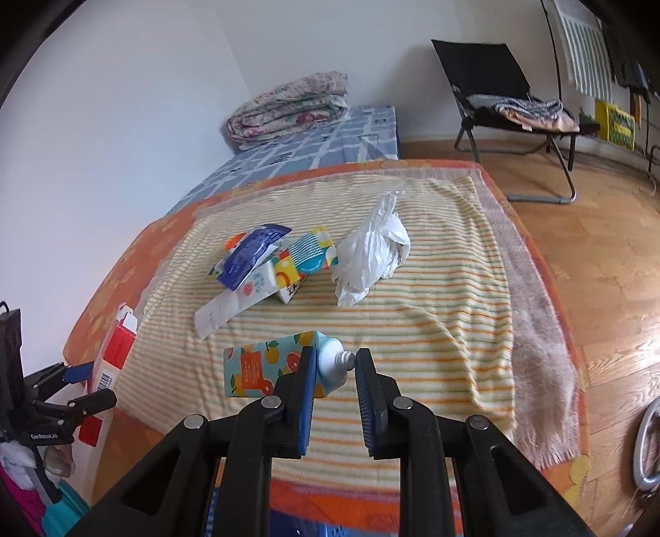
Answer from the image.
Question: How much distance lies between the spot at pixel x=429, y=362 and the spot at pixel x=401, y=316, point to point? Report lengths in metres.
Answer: 0.056

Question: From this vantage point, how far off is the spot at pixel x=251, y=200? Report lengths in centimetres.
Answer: 53.0

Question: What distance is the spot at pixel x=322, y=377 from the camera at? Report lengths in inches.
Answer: 4.6

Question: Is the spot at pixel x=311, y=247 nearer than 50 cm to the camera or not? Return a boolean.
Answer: True

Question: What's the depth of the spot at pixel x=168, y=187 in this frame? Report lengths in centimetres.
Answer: 95.2

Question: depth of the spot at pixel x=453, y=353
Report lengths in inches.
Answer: 7.7

